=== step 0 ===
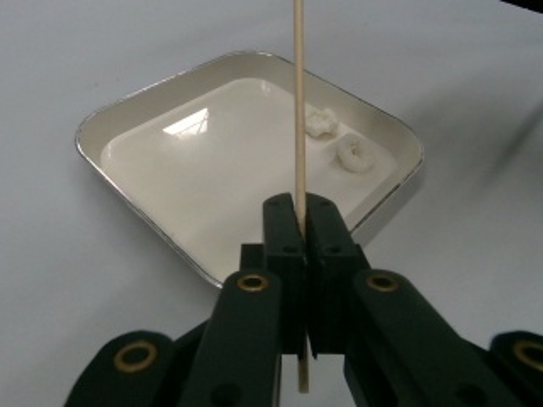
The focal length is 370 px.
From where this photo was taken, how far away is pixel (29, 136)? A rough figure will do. approx. 212 mm
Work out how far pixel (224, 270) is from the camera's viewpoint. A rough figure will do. approx. 164 mm
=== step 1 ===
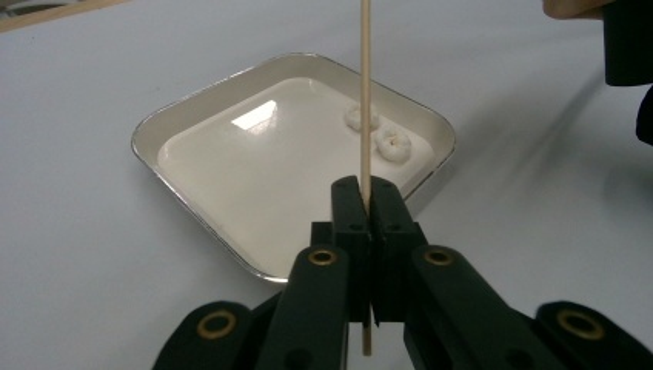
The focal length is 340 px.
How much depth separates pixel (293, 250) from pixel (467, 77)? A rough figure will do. approx. 115 mm
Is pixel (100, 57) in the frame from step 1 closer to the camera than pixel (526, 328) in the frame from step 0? no
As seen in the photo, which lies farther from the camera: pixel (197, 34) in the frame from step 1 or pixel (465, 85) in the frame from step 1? pixel (197, 34) in the frame from step 1
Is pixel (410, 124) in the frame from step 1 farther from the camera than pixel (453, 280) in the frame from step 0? yes
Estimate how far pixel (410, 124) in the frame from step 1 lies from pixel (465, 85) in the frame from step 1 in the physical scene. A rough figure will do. approx. 84 mm
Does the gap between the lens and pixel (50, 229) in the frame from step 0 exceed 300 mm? no
